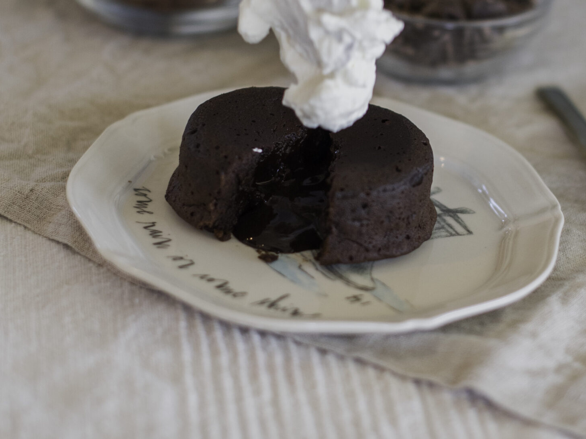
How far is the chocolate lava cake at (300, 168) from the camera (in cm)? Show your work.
Opposite edges: (179, 152), (436, 212)
Physical size ≈ 10.1 cm
Apparent size = √((436 − 179)² + (212 − 152)²) = 264 px
Focal length ≈ 1600 px
Depth = focal length × physical size / apparent size = 1600 × 10.1 / 264 = 61.2 cm
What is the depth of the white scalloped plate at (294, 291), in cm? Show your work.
Opposite edges: (69, 204), (562, 229)
Physical size ≈ 18.5 cm
Apparent size = √((562 − 69)² + (229 − 204)²) = 494 px
Depth = focal length × physical size / apparent size = 1600 × 18.5 / 494 = 59.9 cm
